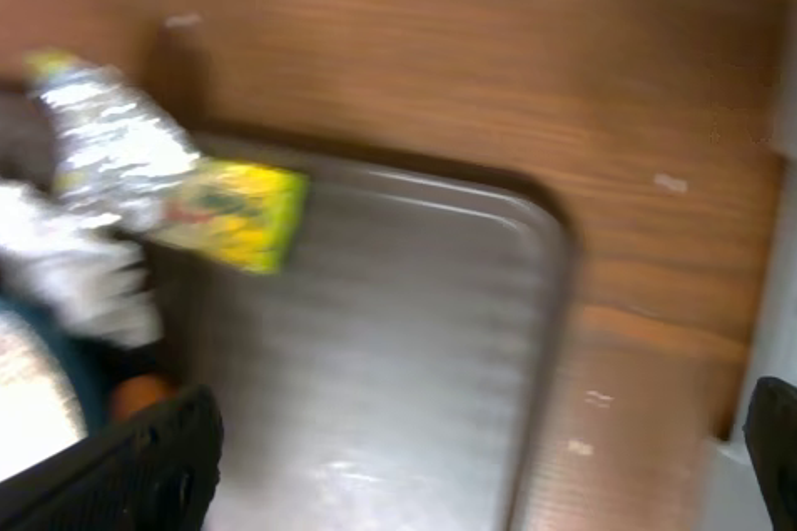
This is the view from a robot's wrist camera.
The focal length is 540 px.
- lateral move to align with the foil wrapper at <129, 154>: 18.4 cm left
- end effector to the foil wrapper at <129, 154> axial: 20.4 cm
